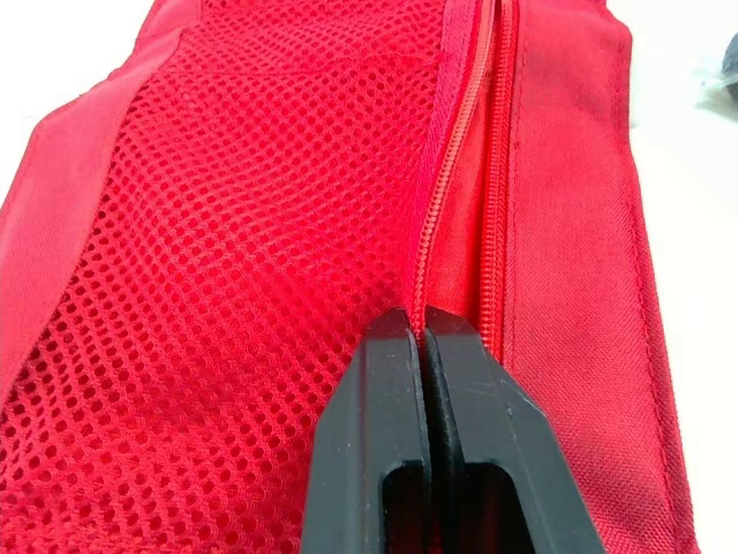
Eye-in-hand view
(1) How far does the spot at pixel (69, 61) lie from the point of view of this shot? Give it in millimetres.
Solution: 178 millimetres
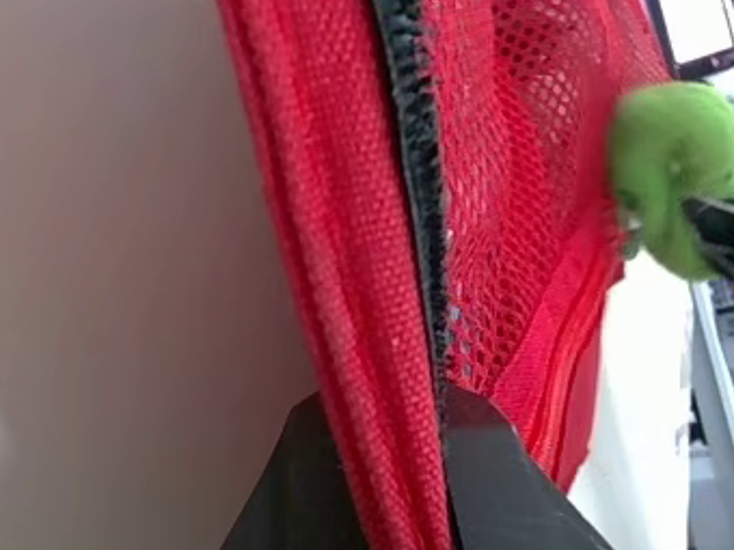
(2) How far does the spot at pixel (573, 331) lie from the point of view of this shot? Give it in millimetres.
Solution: 169 millimetres
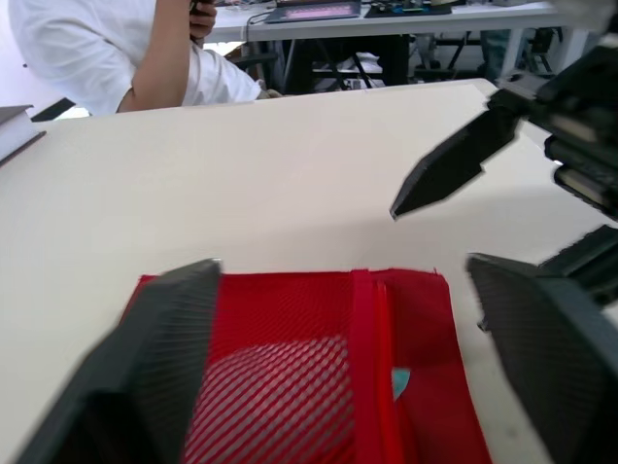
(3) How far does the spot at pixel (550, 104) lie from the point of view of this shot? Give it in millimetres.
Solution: 145 millimetres
